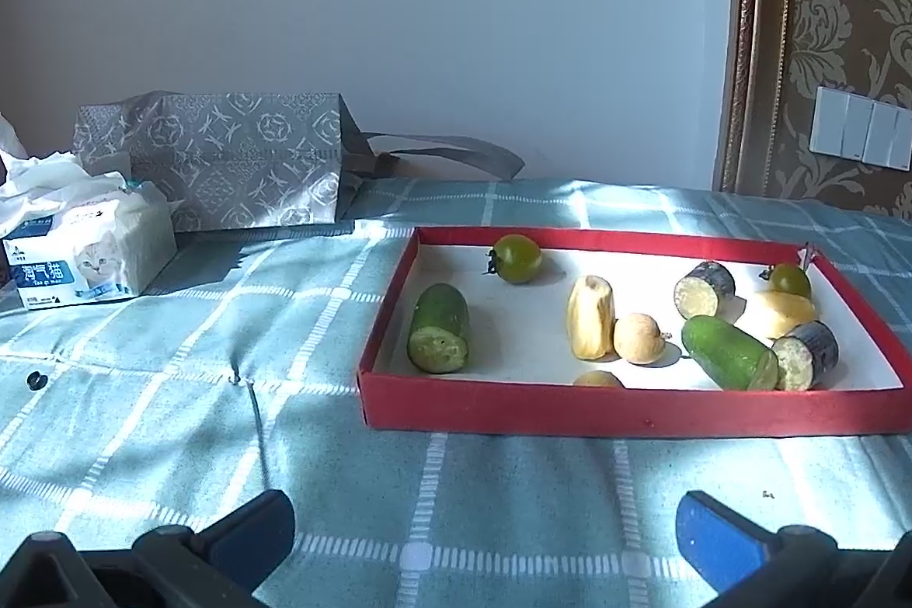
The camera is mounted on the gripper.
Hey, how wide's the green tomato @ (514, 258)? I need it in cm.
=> 3.5 centimeters
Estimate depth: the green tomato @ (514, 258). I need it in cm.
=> 39.3 centimeters
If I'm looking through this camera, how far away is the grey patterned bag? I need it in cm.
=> 47.1 centimeters
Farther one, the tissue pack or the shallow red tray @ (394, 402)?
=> the tissue pack
